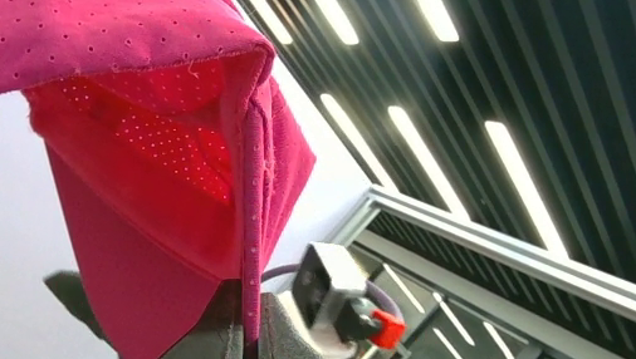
How far is point (x=463, y=155) located from point (x=311, y=77) in feet? Answer: 4.1 feet.
Give the depth of point (x=539, y=121) relative to the camera. Give it in feet. Answer: 8.5 feet.
I'd like the distance from the camera to point (x=304, y=207). Give it in feet. Answer: 3.1 feet.
Estimate depth: point (x=478, y=138). Give it in feet. Answer: 10.1 feet.
